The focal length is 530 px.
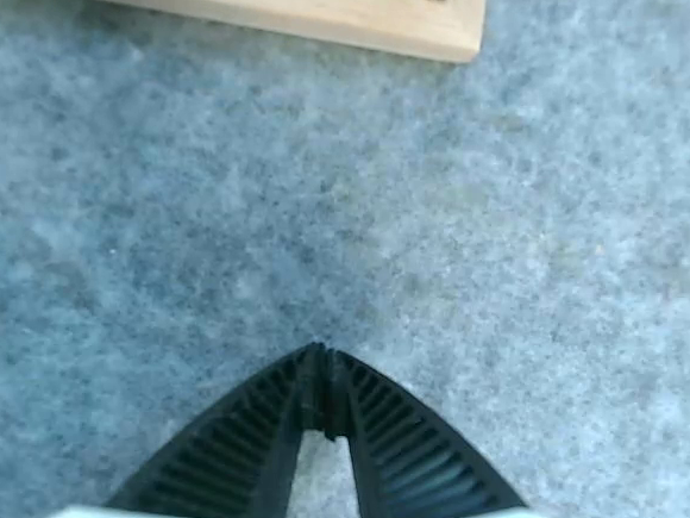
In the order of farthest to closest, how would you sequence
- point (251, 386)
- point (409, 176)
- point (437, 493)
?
point (409, 176), point (251, 386), point (437, 493)

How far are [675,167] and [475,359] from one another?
7.0cm

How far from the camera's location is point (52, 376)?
0.121 metres

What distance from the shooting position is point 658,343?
13.4 cm

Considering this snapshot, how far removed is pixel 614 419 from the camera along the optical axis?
13.3 cm

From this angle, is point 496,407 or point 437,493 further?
point 496,407

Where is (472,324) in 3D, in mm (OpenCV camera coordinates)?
(31, 16, 130)

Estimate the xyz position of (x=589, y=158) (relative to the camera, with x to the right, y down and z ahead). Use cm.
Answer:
(6.1, -2.5, 13.2)

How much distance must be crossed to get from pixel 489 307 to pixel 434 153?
0.040m

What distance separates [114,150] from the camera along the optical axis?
0.403 feet

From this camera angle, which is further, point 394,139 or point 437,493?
point 394,139

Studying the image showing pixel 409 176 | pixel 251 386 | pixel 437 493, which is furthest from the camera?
pixel 409 176

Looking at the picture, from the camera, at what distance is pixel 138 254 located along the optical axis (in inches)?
4.83

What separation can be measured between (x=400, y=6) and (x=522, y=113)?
0.039 meters

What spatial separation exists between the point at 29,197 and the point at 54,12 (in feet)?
0.138

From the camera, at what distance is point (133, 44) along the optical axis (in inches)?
4.89

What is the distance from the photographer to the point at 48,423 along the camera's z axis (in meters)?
0.121

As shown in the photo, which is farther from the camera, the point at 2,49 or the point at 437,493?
the point at 2,49

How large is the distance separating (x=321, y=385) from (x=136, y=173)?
0.063 metres

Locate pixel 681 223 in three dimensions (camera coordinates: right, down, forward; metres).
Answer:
(0.085, -0.009, 0.134)

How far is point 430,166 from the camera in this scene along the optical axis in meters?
0.129

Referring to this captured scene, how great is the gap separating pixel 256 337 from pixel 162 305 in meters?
0.022

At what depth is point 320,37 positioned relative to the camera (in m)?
0.127
